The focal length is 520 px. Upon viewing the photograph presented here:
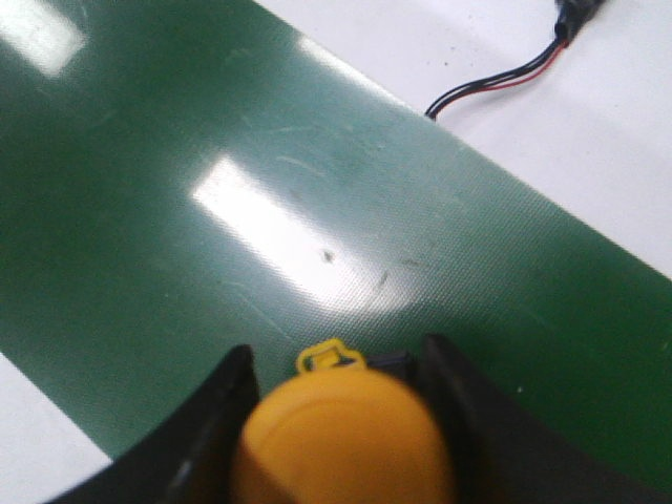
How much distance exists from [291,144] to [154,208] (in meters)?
0.050

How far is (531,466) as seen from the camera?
67 millimetres

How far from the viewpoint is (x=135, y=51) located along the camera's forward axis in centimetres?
18.6

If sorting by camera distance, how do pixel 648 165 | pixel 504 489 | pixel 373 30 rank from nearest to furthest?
pixel 504 489 < pixel 648 165 < pixel 373 30

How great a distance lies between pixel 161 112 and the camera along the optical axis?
7.09 inches

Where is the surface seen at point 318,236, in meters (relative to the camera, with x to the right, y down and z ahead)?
(-0.004, -0.001, 0.166)

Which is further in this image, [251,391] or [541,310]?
[541,310]

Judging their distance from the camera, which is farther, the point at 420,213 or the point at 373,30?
the point at 373,30

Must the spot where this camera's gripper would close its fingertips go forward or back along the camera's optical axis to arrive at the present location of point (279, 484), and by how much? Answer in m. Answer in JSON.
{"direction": "back", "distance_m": 0.030}

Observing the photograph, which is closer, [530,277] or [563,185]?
[530,277]

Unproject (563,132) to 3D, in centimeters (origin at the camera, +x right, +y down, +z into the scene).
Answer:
(10.5, -4.9, 23.7)

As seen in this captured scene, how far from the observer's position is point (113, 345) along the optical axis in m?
0.166

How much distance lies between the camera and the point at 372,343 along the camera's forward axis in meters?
0.158

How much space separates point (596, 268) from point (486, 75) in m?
0.124

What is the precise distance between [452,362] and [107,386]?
11.6 cm

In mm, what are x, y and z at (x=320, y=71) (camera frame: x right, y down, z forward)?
(-4, -57, 176)

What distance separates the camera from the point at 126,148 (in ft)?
0.587

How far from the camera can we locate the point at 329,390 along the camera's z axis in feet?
0.314

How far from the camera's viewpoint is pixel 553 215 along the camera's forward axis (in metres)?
0.160

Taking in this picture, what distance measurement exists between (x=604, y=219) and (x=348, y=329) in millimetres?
138

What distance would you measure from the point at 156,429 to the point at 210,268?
3.55 inches

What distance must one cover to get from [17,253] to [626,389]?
0.645 feet

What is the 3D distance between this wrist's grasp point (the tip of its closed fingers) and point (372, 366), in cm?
3.0

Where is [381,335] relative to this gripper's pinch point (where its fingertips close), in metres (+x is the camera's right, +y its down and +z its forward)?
(0.012, -0.003, 0.042)

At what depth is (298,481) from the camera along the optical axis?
0.285 ft

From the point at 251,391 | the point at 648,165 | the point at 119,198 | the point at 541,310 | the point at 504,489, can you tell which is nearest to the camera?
the point at 504,489

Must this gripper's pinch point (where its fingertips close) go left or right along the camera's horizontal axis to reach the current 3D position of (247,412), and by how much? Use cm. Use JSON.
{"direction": "left", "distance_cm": 1.7}
